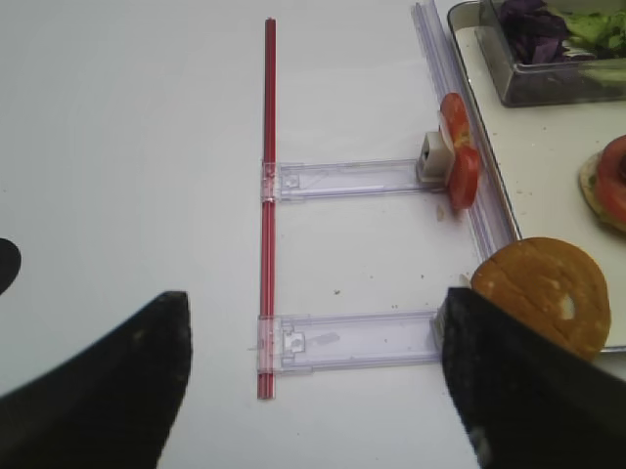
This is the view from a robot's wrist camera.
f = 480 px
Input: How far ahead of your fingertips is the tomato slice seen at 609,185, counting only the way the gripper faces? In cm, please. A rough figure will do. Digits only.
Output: 24
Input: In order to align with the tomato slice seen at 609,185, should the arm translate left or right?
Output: right
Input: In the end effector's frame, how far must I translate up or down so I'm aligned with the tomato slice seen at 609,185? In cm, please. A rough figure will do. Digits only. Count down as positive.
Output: 4
